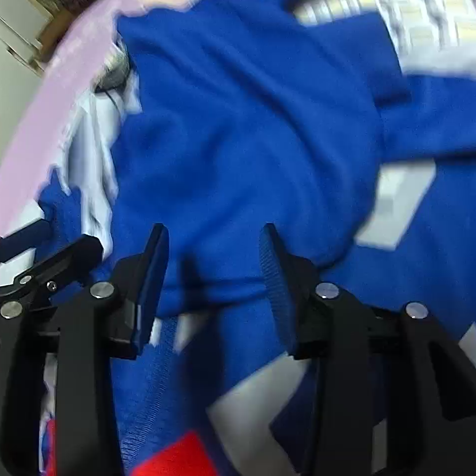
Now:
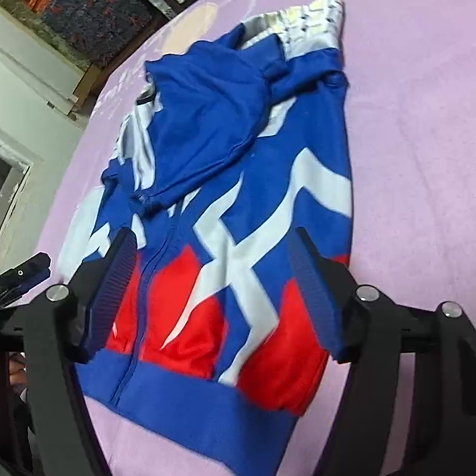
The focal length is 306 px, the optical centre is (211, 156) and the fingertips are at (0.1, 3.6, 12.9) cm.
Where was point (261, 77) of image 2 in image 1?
[371, 100]
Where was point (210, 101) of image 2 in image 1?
[243, 117]
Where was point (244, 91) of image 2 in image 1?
[335, 121]
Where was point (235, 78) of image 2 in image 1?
[307, 85]
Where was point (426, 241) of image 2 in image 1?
out of view
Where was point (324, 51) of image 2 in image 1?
out of view
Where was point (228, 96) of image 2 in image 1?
[292, 120]
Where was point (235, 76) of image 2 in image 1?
[307, 80]
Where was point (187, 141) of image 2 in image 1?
[190, 198]
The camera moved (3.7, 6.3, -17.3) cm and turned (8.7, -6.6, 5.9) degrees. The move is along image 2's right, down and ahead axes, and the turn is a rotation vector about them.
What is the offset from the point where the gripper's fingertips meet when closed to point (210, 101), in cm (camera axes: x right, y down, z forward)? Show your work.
Same point in image 1: (243, 117)
Lens distortion: small
Without the rotation = (243, 117) rotated by (-8.7, 6.6, -5.9) degrees = (277, 158)
Parallax in x = 277 − 210 = 67 px
Pixels from centre = 277 − 211 = 66 px
Depth = (focal length × move right − pixels from centre × move ahead) ÷ parallax = (306 × 3.7 − 66 × (-17.3)) ÷ 67 = (1132.2 − (-1141.8)) ÷ 67 = 2274 ÷ 67 = 33.9 cm
Right of the camera ≈ -0.1 cm
Down from the camera ≈ -6.3 cm
From the fingertips = (right, down, depth) − fingertips = (-0.1, -6.3, 33.9) − (0.1, 3.6, 12.9) = (-0.2, -9.9, 21.0) cm
Between the fingers? no
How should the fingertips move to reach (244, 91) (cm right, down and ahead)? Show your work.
Same point in image 1: (335, 121)
Lens distortion: small
Without the rotation = (335, 121) rotated by (-8.7, 6.6, -5.9) degrees = (375, 152)
Parallax in x = 375 − 244 = 131 px
Pixels from centre = 375 − 211 = 164 px
Depth = (focal length × move right − pixels from centre × move ahead) ÷ parallax = (306 × 3.7 − 164 × (-17.3)) ÷ 131 = (1132.2 − (-2837.2)) ÷ 131 = 3969.4 ÷ 131 = 30.3 cm
Right of the camera ≈ 3.3 cm
Down from the camera ≈ -6.6 cm
From the fingertips = (right, down, depth) − fingertips = (3.3, -6.6, 30.3) − (0.1, 3.6, 12.9) = (3.2, -10.2, 17.4) cm
Between the fingers? no
